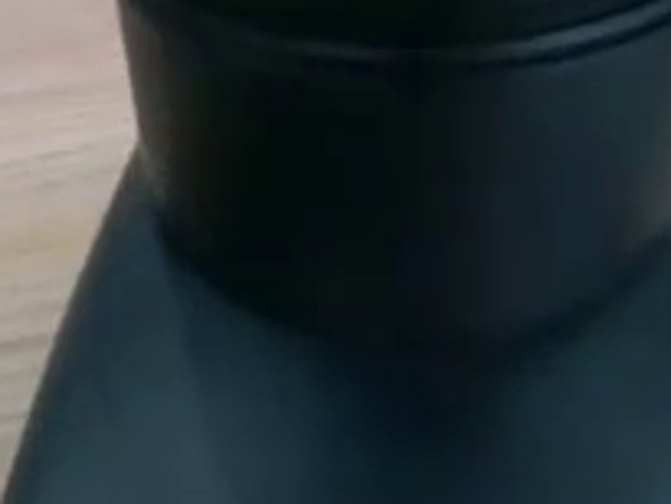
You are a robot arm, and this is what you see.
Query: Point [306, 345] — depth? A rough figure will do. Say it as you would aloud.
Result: Three inches.
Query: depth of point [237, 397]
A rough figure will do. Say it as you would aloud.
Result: Three inches.
